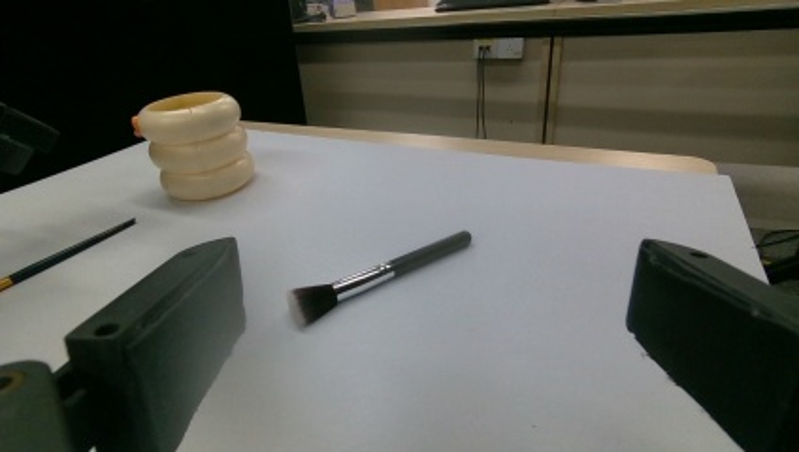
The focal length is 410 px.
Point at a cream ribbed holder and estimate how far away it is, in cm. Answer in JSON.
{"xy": [187, 123], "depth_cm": 39.8}
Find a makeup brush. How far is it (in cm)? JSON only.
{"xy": [315, 298], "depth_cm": 26.7}
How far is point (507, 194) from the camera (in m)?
0.393
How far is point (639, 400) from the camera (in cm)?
19.7
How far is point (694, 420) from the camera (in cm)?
18.6
